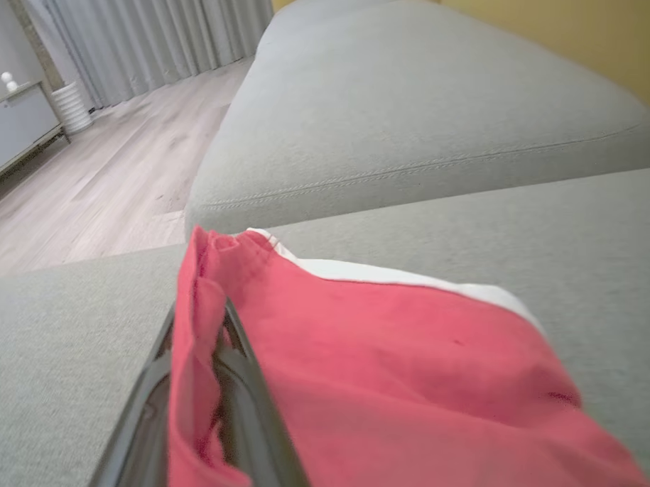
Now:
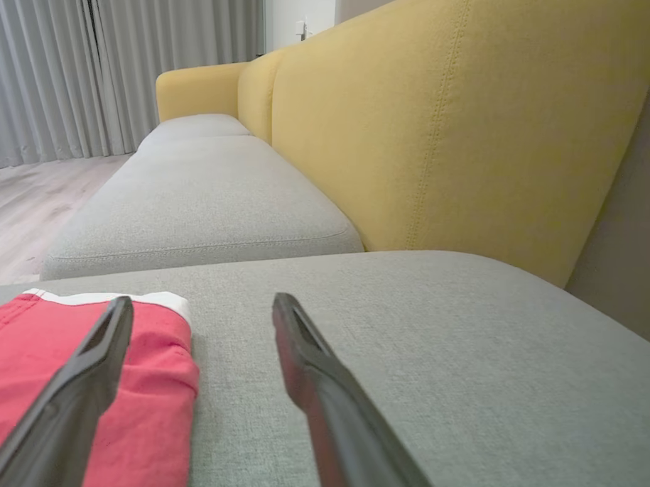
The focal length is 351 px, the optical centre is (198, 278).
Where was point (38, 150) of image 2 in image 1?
[146, 78]
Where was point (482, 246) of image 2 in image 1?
out of view
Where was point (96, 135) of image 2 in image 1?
[202, 47]
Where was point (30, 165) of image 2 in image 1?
[141, 95]
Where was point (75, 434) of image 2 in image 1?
on the gripper
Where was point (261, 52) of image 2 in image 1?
out of view
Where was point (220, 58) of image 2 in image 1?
out of view
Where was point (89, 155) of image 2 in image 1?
[197, 71]
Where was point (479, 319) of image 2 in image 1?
out of view
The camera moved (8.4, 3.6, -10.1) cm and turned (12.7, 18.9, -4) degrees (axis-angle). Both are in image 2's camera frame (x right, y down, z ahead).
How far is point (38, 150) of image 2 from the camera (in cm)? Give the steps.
Match in image 1: (146, 78)
Lens distortion: small
Without the rotation = (146, 78) rotated by (-12.7, -18.9, 4) degrees = (41, 150)
Parallax in x = 41 - 38 = 3 px, too small to triangulate
Depth ≈ 344.4 cm
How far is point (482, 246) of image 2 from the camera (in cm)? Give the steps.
Match in image 1: out of view, so can't triangulate
Depth ≈ 49.8 cm
